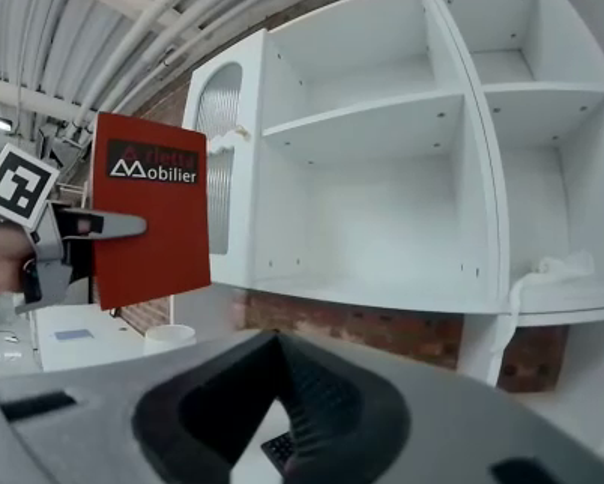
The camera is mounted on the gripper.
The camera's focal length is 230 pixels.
(1) What depth would a depth sensor at the camera report for point column 293, row 86?
1: 906 millimetres
2: 2346 millimetres
3: 563 millimetres
4: 1458 millimetres
Solution: 3
(2) what depth is point column 125, row 89 at
1: 1206 millimetres
2: 678 millimetres
3: 381 millimetres
Solution: 1
(3) I need to know: is point column 386, row 229 over 330 millimetres from the camera?
1: No
2: Yes
Solution: 2
(4) depth from camera for point column 425, row 356
1: 540 millimetres
2: 2379 millimetres
3: 1134 millimetres
4: 4992 millimetres
Solution: 1
(5) Please verify whether the lens is less than 2000 millimetres from point column 107, row 337.
1: No
2: Yes
Solution: 2
